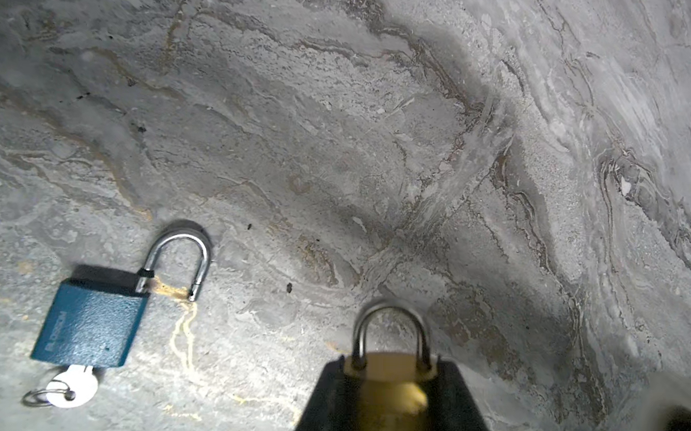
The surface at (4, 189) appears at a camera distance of 18.9 cm.
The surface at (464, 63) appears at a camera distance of 27.0 cm.
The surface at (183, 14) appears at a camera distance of 20.4 cm.
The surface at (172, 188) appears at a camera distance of 21.2 cm.
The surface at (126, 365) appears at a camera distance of 21.4 cm.
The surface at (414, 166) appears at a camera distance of 26.2 cm.
